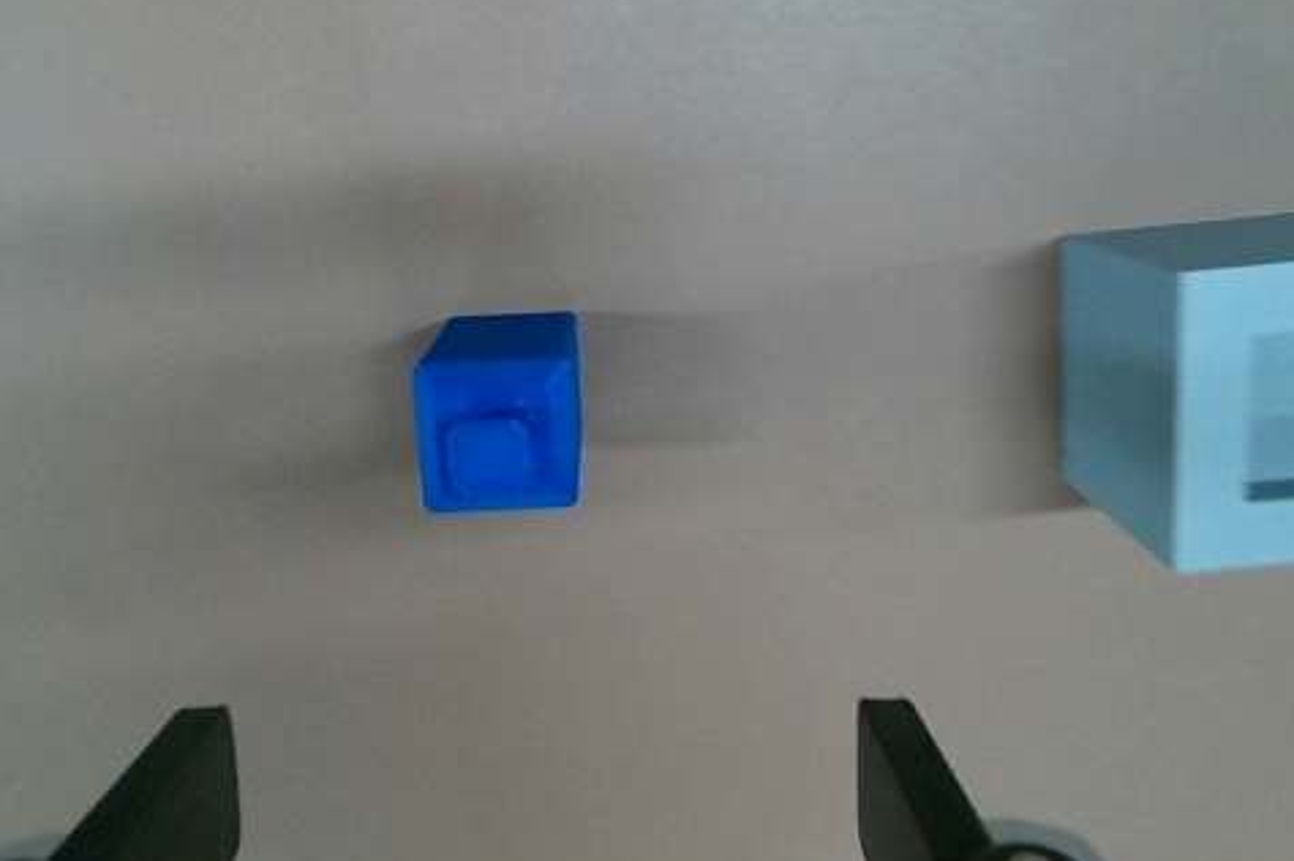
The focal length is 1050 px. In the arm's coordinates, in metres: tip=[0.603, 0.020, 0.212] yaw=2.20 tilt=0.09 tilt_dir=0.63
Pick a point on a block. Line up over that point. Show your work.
Block: pixel (1273, 374)
Where the gripper would land: (596, 350)
Gap right in the image ≈ 0.199 m
Gap up in the image ≈ 0.003 m
Image right, in the arm's axes = (cos(yaw), sin(yaw)) = (cos(2.20), sin(2.20)) = (-0.589, 0.808)
Image up, in the arm's axes = (-sin(yaw), cos(yaw)) = (-0.808, -0.589)
Move = gap right × image right + gap up × image up = 0.199 × (-0.589, 0.808) + 0.003 × (-0.808, -0.589) = (-0.120, 0.159) m
Goal = tip + move = (0.603, 0.020) + (-0.120, 0.159) = (0.483, 0.179) m
Length of the move = √((-0.120)² + 0.159²) = 0.199 m
Lined up to begin with (within 0.02 m)? 0.199 ≥ 0.02, so no
